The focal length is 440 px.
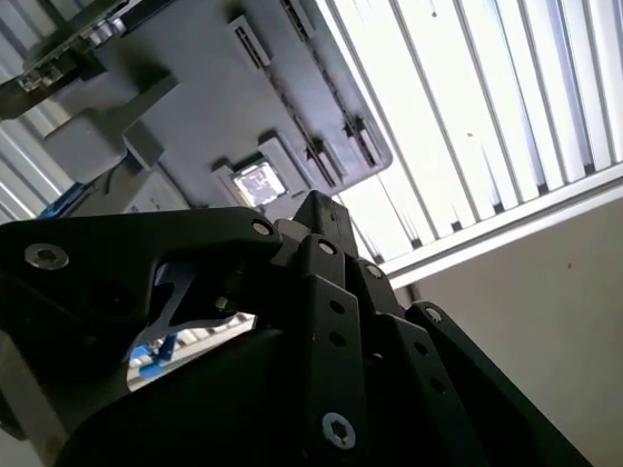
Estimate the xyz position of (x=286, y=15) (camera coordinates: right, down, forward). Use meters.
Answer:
(-0.017, -0.147, 0.294)

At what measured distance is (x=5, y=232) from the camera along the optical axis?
7.4cm

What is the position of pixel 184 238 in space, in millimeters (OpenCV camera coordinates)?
(-28, 1, 96)

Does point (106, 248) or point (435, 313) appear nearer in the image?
point (106, 248)

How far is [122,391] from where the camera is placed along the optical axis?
7.2 centimetres

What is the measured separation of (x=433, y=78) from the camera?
337mm

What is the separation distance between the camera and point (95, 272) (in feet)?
0.25

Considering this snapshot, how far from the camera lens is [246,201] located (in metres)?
0.37

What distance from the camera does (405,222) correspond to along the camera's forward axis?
406 millimetres

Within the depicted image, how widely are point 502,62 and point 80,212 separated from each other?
0.31m

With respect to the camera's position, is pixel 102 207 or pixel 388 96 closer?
pixel 102 207

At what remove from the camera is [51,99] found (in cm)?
33.7

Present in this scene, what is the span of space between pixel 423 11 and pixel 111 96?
240 millimetres

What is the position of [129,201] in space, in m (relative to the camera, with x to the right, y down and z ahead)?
(-0.127, -0.022, 0.305)

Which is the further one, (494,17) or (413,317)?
(494,17)

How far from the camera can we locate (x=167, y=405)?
0.06 m

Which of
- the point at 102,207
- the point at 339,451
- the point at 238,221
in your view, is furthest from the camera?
the point at 102,207

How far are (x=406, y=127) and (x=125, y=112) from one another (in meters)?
0.21

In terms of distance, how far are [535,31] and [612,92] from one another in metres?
0.09

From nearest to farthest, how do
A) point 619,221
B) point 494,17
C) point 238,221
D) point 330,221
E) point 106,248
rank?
point 106,248 < point 238,221 < point 330,221 < point 494,17 < point 619,221

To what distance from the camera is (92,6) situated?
0.993 feet

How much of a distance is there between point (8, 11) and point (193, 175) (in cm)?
17.2

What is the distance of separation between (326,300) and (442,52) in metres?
0.29
